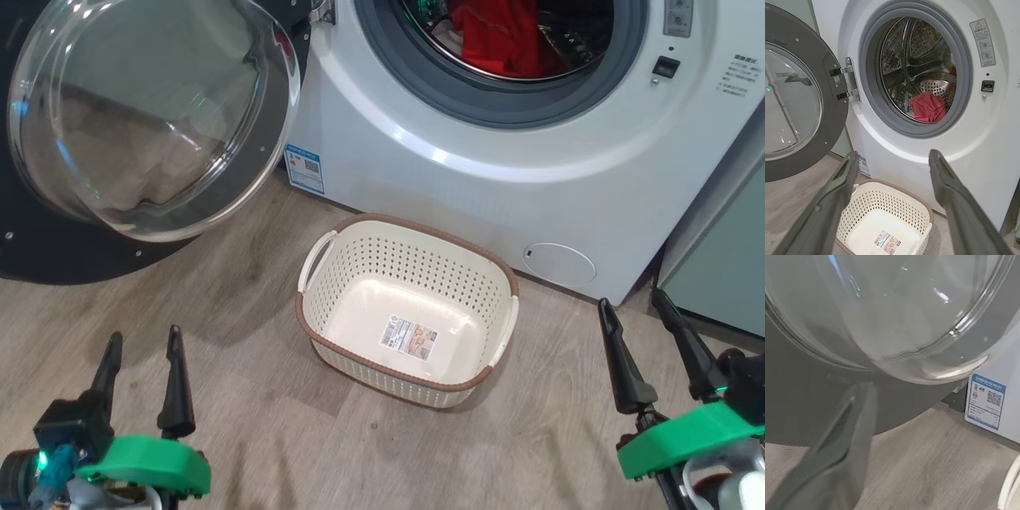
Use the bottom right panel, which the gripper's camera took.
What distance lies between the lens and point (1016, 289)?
397 mm

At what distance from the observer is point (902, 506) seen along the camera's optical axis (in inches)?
27.59

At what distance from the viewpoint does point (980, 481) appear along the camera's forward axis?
723 millimetres

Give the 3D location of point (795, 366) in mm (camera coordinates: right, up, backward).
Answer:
(-74, 13, -336)

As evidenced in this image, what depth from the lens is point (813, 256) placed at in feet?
0.877

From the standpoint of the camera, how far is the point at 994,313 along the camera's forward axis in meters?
0.404

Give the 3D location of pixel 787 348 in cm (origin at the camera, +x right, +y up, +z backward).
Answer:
(-7.8, 2.7, -32.4)

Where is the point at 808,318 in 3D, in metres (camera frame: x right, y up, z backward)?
(-0.059, 0.046, -0.302)

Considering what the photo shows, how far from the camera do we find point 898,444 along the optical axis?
0.822m

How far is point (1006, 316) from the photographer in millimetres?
392

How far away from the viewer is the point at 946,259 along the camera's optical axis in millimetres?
354

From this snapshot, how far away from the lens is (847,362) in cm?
35.5
